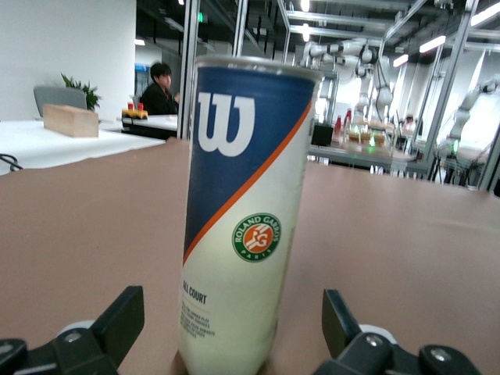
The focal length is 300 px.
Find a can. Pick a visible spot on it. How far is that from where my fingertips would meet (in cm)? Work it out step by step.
Where the fingertips would meet: at (233, 305), depth ≈ 16.4 cm
Can: at (252, 105), depth ≈ 14.6 cm
Forward = object depth − fingertip depth = 14.6 − 16.4 = -1.8 cm
Right of the fingertips ≈ 1.1 cm
Down from the fingertips ≈ -10.3 cm
Distance = √(forward² + right² + down²) = √((-1.8)² + 1.1² + (-10.3)²) = 10.5 cm
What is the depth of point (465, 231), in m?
0.60
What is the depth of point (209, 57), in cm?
14.7
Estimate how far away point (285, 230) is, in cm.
17.7
